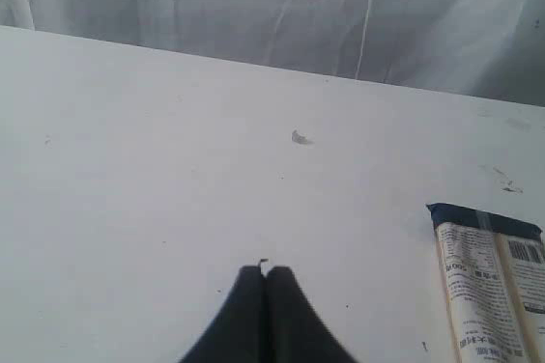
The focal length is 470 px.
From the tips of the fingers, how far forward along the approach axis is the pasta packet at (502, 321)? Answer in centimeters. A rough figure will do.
16 centimeters.
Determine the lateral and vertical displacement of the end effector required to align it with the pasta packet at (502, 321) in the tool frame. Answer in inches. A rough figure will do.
Right: 6 inches / down: 5 inches.
